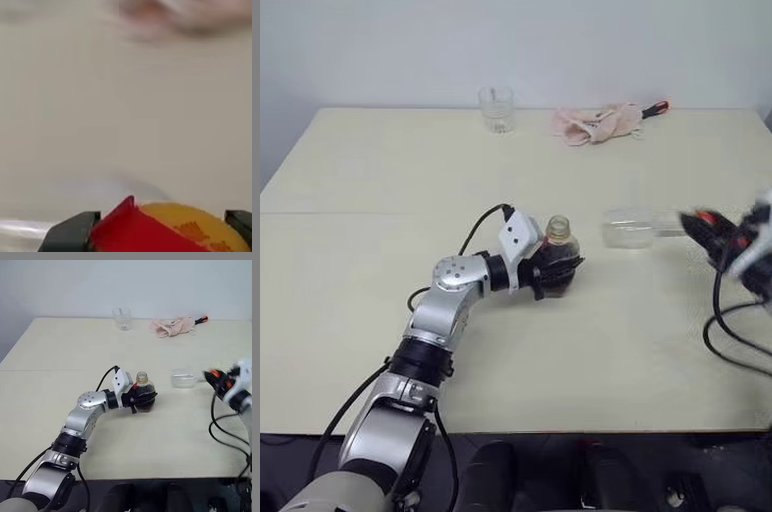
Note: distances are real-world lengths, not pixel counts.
Pixel <63, 233> and pixel <62, 224>: distance? Tell me briefly.
That's roughly 0.006 m.
Pixel <186, 4> is further than pixel <63, 233> by how much? Tell me briefly.
About 0.411 m.
Find out if pixel <62, 224> is farther than 0.17 m from the camera
Answer yes or no.
no
How much is the distance from pixel <250, 244> to pixel <174, 242>? Tell me briefly.
My estimate is 0.013 m.
Guess how far pixel <174, 242> is from the lens. Tell me briefly.
0.079 m from the camera.
Please report the distance between the lens and pixel <250, 244>. Tell me briefly.
0.081 m.
